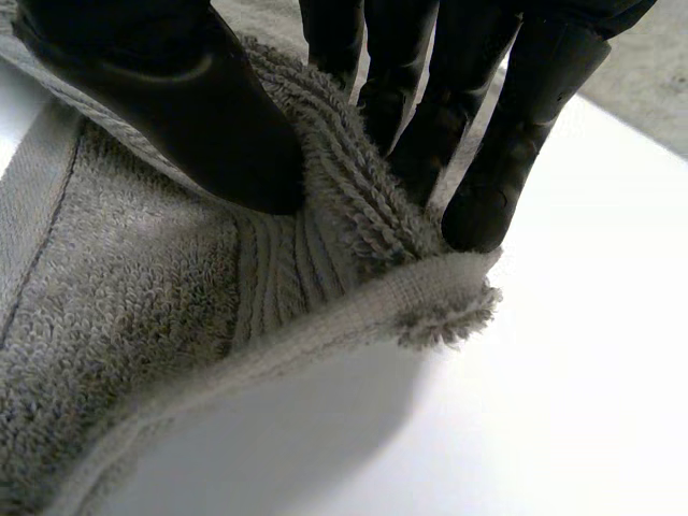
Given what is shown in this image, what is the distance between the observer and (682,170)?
58.6cm

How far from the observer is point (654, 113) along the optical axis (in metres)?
0.605

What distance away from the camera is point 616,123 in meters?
0.617

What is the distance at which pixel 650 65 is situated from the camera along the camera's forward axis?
59.1cm

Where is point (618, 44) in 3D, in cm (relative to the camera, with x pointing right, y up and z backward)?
(40.2, 30.3, -60.5)

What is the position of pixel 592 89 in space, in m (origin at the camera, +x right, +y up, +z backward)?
(0.387, 0.253, -0.643)

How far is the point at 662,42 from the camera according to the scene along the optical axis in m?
0.576

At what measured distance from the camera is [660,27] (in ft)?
1.879

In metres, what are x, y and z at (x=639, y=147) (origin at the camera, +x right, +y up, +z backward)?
(0.420, 0.150, -0.590)

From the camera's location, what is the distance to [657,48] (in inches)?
22.88

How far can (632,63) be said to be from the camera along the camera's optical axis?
0.603m

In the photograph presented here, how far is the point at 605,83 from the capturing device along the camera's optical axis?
2.063ft
